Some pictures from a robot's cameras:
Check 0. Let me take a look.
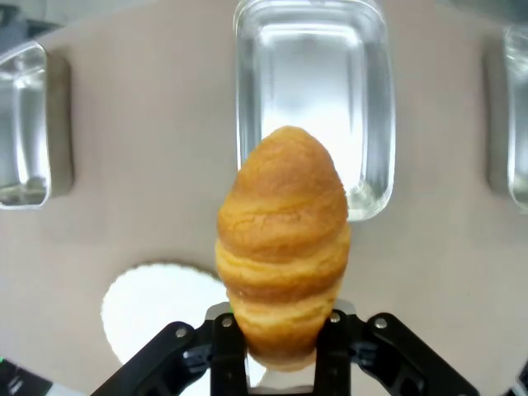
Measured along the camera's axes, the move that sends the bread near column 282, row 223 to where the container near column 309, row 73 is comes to 3.8 cm right, 13.1 cm up and 17.9 cm forward.
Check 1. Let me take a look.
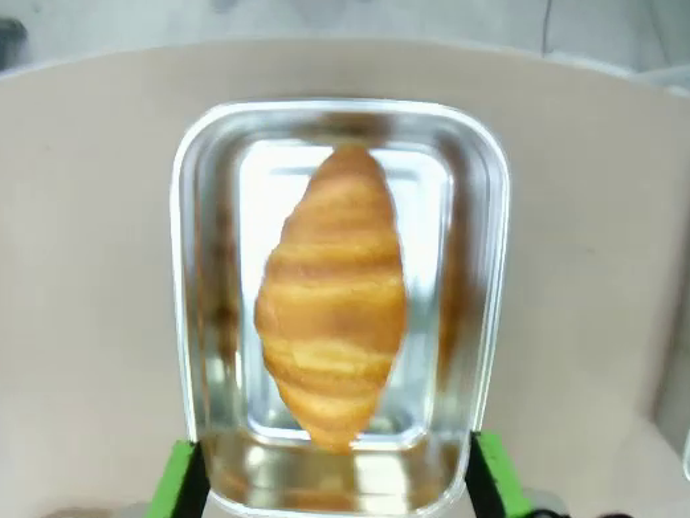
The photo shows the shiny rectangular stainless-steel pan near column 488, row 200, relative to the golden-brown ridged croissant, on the right.
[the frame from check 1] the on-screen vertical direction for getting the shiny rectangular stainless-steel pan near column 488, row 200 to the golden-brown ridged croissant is down
